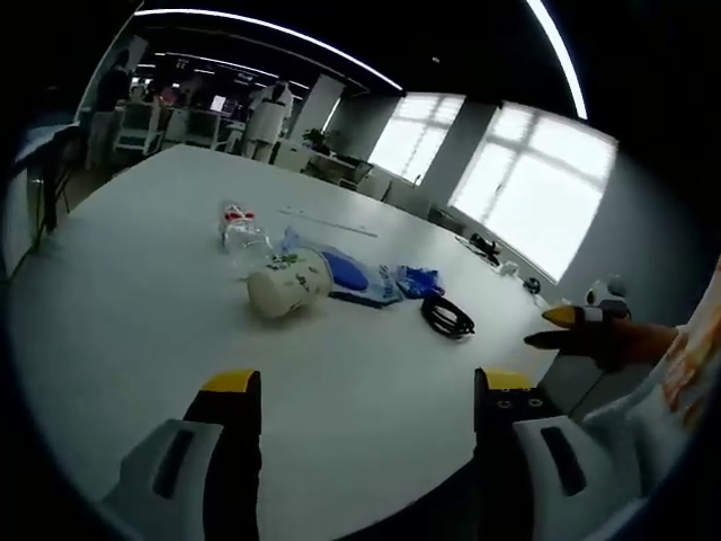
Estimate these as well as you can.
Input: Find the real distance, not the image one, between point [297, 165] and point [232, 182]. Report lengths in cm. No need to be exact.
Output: about 285 cm
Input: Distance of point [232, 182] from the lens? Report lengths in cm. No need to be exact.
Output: about 56 cm
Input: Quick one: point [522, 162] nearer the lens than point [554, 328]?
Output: no
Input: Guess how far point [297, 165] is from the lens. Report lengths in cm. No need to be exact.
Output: about 306 cm
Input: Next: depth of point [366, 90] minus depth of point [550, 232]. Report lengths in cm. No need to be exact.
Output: about 297 cm
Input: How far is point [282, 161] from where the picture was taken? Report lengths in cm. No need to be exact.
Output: about 288 cm
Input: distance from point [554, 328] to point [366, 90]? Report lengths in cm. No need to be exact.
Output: about 634 cm
